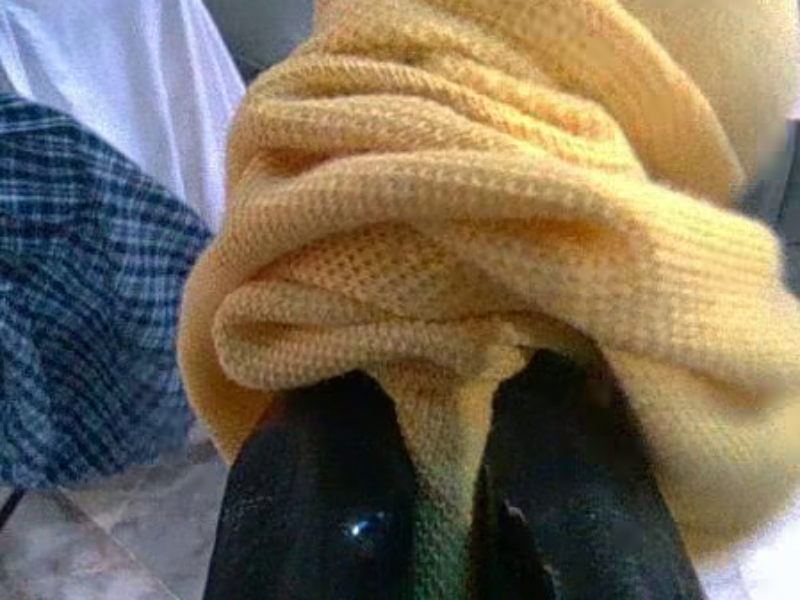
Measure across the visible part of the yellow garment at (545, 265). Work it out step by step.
True size ≈ 5.9 cm
Edge pixels: (198, 265), (781, 265)
Apparent size = 781 − 198 = 583 px
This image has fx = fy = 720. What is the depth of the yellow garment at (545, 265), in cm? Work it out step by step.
Depth = focal length × true size / apparent size = 720 × 5.9 / 583 = 7.3 cm
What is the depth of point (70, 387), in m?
0.603
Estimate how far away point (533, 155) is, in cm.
6.2
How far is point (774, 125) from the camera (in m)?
0.084
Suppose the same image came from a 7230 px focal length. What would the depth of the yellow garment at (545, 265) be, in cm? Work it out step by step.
Depth = focal length × true size / apparent size = 7230 × 5.9 / 583 = 73.2 cm
